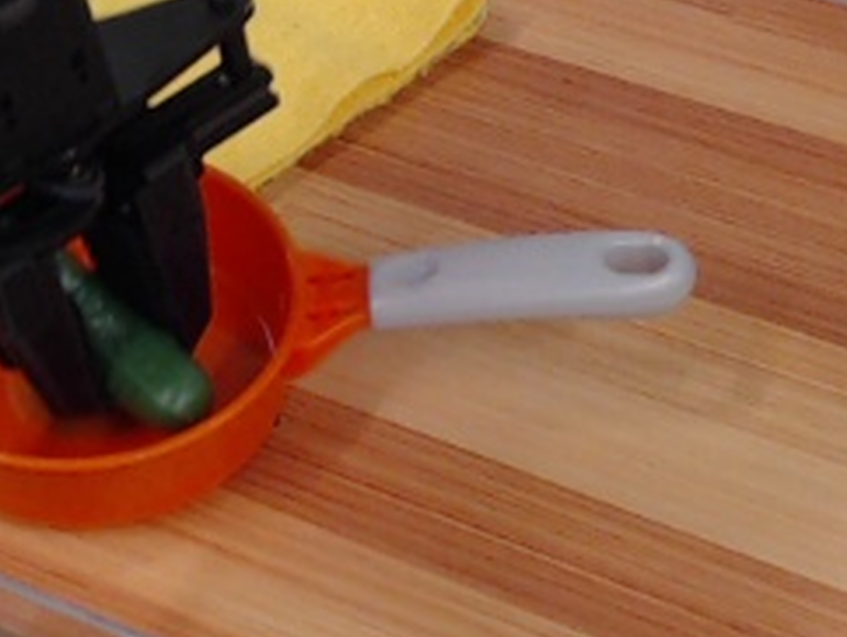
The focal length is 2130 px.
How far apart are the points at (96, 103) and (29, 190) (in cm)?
3.0
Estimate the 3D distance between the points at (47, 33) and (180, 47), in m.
0.038
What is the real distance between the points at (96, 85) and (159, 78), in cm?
1.6
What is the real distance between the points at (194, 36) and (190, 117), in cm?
1.9
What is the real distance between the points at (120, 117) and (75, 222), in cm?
2.6
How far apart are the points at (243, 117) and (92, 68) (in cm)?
4.9
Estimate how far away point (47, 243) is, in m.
0.413
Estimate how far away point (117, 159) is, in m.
0.418
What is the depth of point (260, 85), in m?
0.430
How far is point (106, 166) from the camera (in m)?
0.417
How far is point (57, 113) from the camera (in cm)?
39.1
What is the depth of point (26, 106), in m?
0.385
